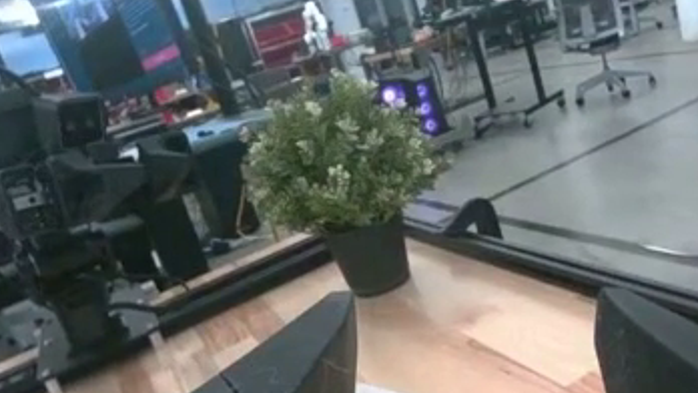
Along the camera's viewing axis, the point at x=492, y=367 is 466 mm out.
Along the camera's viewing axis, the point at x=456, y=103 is 5244 mm out.
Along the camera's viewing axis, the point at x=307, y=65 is 4872 mm out.
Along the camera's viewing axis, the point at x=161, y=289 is 1135 mm out.
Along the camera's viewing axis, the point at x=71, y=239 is 692 mm out.
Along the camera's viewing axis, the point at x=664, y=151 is 3554 mm out.
